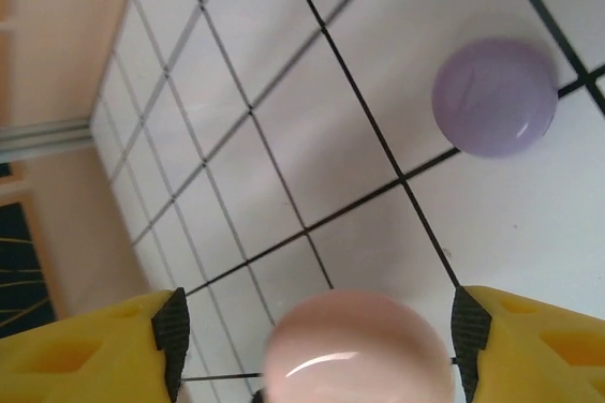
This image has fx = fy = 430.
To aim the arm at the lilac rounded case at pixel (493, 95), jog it 7 cm to the right and 2 cm up.
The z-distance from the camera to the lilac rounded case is 16 cm.
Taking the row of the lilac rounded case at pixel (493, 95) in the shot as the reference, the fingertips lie below it.
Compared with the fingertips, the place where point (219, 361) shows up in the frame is lower.
